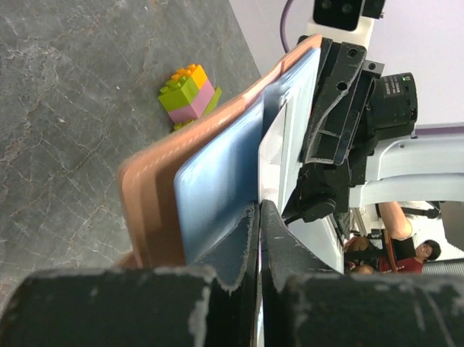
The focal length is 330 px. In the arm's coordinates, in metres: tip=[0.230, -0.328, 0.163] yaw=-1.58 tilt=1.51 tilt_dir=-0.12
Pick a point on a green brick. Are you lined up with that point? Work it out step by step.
Green brick: at (179, 92)
Where the gripper would land if it went straight down: (43, 254)
Error right in the image ≈ 0.062 m
Error up in the image ≈ 0.184 m
Image right, in the arm's axes = (cos(yaw), sin(yaw)) = (cos(-1.58), sin(-1.58)) = (-0.009, -1.000)
Image up, in the arm's axes = (-sin(yaw), cos(yaw)) = (1.000, -0.009)
Move = error right × image right + error up × image up = 0.062 × (-0.009, -1.000) + 0.184 × (1.000, -0.009) = (0.183, -0.064) m
New position = tip + move = (0.230, -0.328) + (0.183, -0.064) = (0.413, -0.392) m
Length of the move = √(0.183² + (-0.064)²) = 0.194 m
Lined up (within 0.02 m)? 0.194 ≥ 0.02, so no
